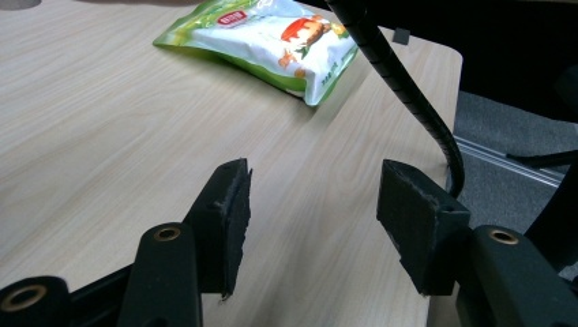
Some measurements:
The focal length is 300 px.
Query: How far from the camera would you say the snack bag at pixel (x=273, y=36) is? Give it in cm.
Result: 27.4
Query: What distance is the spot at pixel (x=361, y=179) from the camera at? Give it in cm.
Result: 22.5
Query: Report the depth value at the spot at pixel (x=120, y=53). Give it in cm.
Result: 30.3
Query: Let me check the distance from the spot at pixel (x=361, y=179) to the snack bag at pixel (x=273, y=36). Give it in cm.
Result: 15.5
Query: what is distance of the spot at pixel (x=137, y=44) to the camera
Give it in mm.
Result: 320
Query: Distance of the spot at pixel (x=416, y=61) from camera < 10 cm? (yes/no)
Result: No.
